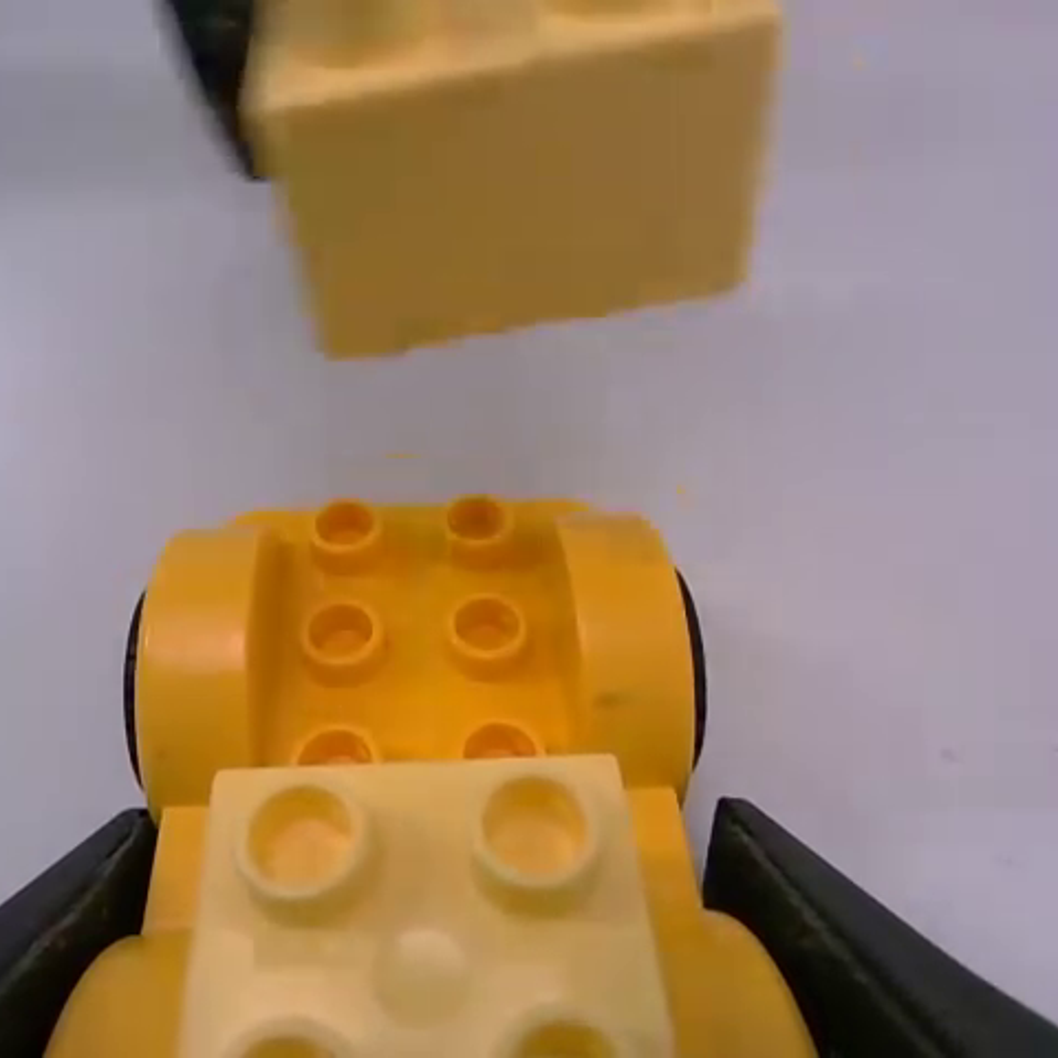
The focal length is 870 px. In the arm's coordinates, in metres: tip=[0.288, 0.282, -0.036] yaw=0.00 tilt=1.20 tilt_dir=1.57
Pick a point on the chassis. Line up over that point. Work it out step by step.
Chassis: pixel (201, 664)
Going straight down, the gripper lands at: (438, 856)
Error right in the picture ≈ -0.022 m
Error up in the picture ≈ 0.008 m
Picture right, in the arm's axes = (cos(yaw), sin(yaw)) = (cos(0.00), sin(0.00)) = (1.000, 0.000)
Picture up, in the arm's axes = (-sin(yaw), cos(yaw)) = (0.000, 1.000)
Move = error right × picture right + error up × picture up = -0.022 × (1.000, 0.000) + 0.008 × (0.000, 1.000) = (-0.022, 0.008) m
Goal = tip + move = (0.288, 0.282) + (-0.022, 0.008) = (0.266, 0.290) m
Length of the move = √((-0.022)² + 0.008²) = 0.023 m
Already lined up (within 0.02 m)? 0.023 ≥ 0.02, so no
